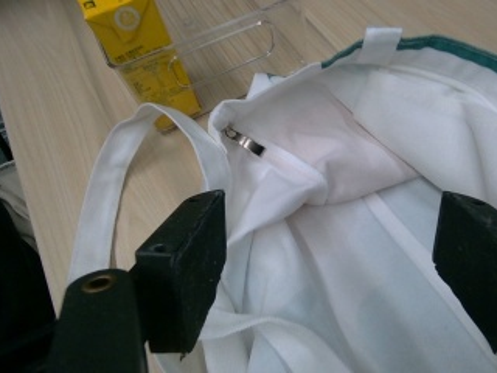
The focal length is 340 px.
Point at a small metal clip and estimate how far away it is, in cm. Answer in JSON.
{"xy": [246, 143], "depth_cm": 25.4}
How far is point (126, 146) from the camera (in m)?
0.269
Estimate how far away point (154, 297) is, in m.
0.068
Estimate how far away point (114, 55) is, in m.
0.220
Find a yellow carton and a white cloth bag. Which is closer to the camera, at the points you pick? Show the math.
Yellow carton: at (125, 20), depth: about 20.8 cm
White cloth bag: at (406, 120), depth: about 24.5 cm
Depths: 20.8 < 24.5
Closer: yellow carton
